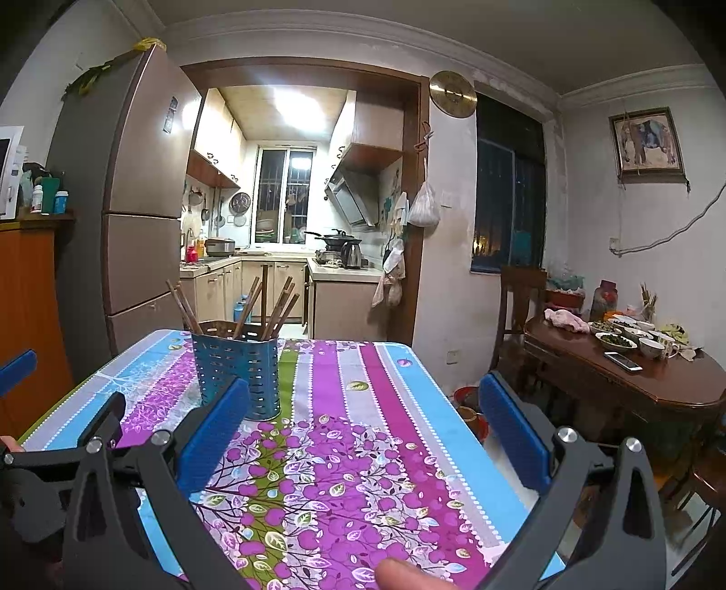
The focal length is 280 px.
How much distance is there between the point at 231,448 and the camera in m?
0.32

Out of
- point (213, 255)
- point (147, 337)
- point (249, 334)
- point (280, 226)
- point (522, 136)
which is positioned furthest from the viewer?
point (280, 226)

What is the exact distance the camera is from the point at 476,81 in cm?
140.9

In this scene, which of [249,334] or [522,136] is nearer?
[249,334]

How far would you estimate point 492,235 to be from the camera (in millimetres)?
1753

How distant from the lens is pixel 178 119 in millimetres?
855

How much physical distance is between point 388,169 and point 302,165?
1838 mm

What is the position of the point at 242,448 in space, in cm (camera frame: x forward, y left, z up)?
(33.1, 17.6, -21.1)

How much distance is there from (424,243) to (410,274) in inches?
7.83

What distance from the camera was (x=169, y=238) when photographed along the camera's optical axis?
1052 mm

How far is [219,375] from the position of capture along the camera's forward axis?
379 millimetres

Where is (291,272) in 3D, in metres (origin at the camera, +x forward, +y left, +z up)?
(3.116, 0.846, 0.330)

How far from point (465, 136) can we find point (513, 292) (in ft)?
3.65

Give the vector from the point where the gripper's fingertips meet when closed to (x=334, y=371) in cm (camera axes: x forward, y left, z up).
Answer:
(47.7, 7.0, -12.0)

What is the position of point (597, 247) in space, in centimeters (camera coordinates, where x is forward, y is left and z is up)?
(150.8, -173.4, 40.1)

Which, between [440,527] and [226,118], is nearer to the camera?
[440,527]

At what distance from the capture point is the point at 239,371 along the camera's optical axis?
0.38 meters

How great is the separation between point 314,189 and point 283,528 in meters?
3.75

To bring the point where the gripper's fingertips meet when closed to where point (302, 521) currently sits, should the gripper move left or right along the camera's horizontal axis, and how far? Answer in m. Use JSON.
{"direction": "left", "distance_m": 0.070}

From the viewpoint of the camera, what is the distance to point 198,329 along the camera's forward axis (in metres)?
0.37

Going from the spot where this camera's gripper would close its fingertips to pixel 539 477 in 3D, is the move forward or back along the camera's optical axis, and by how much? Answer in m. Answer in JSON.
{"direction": "back", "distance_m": 0.071}

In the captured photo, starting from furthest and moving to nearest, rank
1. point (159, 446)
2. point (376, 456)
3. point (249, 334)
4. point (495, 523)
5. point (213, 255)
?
point (213, 255), point (249, 334), point (376, 456), point (495, 523), point (159, 446)

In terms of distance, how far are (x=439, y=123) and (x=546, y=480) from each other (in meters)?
1.83

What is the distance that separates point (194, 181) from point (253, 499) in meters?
3.09

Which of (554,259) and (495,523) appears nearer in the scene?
(495,523)

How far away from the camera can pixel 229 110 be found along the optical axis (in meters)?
2.06

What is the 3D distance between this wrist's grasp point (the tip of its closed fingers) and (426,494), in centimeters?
26.8
